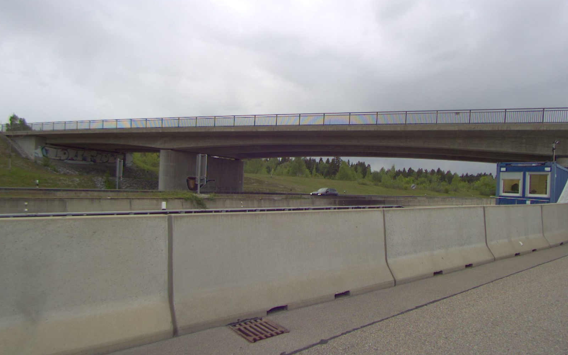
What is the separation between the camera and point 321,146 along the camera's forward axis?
41.2 m

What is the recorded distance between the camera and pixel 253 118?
36.8 metres

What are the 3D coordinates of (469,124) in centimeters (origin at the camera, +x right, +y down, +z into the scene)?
(1537, -421, 2908)

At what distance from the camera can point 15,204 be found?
56.1 feet

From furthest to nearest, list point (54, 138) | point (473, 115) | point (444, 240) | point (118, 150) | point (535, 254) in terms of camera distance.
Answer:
point (118, 150), point (54, 138), point (473, 115), point (535, 254), point (444, 240)

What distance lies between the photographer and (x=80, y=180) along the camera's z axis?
144 ft

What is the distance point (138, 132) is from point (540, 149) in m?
41.6

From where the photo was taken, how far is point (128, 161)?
203 ft

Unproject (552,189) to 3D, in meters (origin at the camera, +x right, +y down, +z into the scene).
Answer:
(13.01, 0.58, 16.99)

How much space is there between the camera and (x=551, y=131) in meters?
27.8

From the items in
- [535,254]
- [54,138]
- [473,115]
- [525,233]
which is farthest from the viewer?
[54,138]

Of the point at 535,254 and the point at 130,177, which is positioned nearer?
the point at 535,254

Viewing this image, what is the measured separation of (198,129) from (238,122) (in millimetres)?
5118

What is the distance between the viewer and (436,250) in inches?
256

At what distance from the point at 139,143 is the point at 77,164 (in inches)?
675

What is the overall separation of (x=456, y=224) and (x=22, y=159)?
5902cm

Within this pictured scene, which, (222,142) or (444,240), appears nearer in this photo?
(444,240)

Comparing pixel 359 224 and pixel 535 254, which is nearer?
pixel 359 224

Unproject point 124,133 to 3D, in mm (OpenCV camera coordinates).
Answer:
(-20455, -5454, 44714)

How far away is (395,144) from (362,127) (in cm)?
375

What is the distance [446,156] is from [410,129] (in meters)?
12.9

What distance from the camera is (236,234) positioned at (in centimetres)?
405

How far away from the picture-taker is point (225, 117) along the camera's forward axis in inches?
1504
